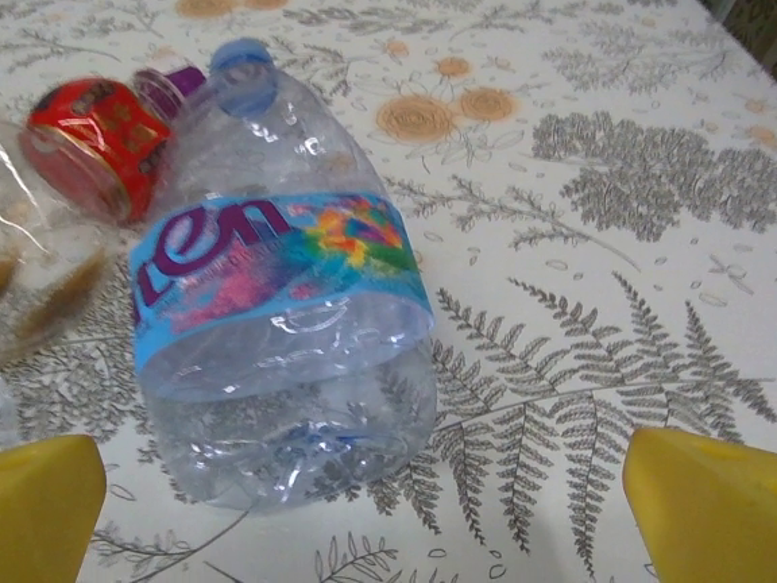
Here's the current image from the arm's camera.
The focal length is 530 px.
> Would the hand remain short of the bottle at [286, 373] following a 6.6 centimetres forward move along its axis? (Y/N)
N
> how much to nudge the hand left or right for the bottle at [286, 373]
Use centimeters. Round it. Don't use digits.
Two centimetres to the left
